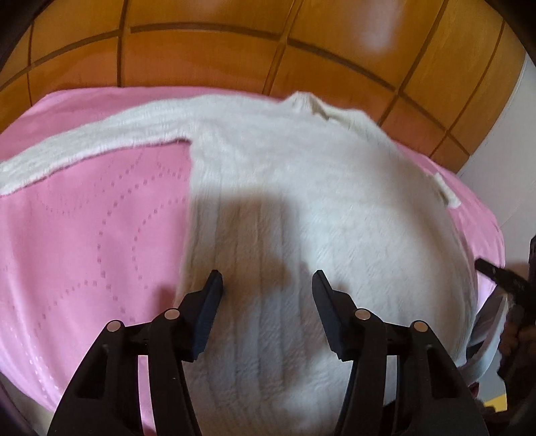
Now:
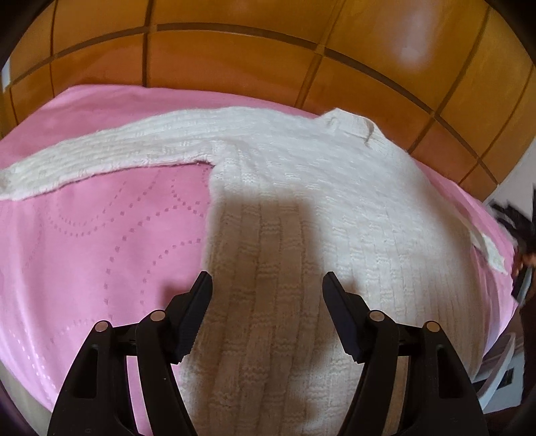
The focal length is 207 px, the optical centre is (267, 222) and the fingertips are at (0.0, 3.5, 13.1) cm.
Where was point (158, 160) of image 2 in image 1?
[143, 140]
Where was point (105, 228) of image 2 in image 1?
[96, 199]
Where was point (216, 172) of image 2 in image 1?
[196, 145]
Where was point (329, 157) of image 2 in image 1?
[298, 133]
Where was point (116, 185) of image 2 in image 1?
[104, 164]
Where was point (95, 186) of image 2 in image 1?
[84, 168]
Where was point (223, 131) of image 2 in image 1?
[198, 115]
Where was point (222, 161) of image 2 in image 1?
[200, 136]
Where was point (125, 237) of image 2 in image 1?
[116, 204]
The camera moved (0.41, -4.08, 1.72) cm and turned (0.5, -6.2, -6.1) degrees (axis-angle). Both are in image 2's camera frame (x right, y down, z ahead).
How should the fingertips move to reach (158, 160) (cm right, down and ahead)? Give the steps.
Match in image 1: (143, 140)
Lens distortion: too large to triangulate
Estimated depth ≈ 19.5 cm
Right of the camera ≈ -11.7 cm
Down from the camera ≈ -6.7 cm
Offset = (right, down, depth) - fingertips = (-11.7, -6.7, 19.5) - (0.0, 3.5, 13.1) = (-11.7, -10.2, 6.4) cm
Would the fingertips close on that exact spot? no
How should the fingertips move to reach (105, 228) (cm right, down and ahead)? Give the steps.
Match in image 1: (96, 199)
Lens distortion: too large to triangulate
Estimated depth ≈ 14.3 cm
Right of the camera ≈ -14.4 cm
Down from the camera ≈ 0.5 cm
Offset = (right, down, depth) - fingertips = (-14.4, 0.5, 14.3) - (0.0, 3.5, 13.1) = (-14.4, -3.0, 1.2) cm
Would the fingertips close on that exact spot? no
